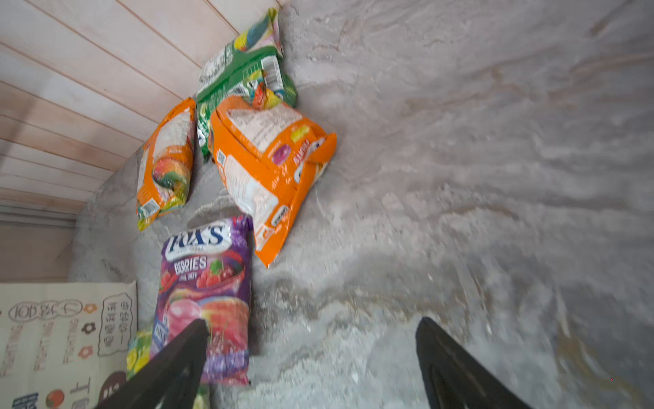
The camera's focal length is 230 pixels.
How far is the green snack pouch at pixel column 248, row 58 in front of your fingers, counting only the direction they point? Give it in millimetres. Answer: The green snack pouch at pixel column 248, row 58: 227mm.
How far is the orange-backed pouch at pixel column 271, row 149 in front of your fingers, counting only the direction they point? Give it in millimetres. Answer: The orange-backed pouch at pixel column 271, row 149: 122mm.
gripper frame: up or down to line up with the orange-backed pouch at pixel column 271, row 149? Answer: Move the gripper up.
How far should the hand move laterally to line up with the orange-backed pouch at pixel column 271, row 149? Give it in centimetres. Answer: Just about 3.6cm left.
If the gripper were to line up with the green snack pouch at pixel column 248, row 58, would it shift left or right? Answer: Confirmed: left.
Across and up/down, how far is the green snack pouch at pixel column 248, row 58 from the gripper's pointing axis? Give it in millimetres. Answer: Go 74mm left and 107mm up.
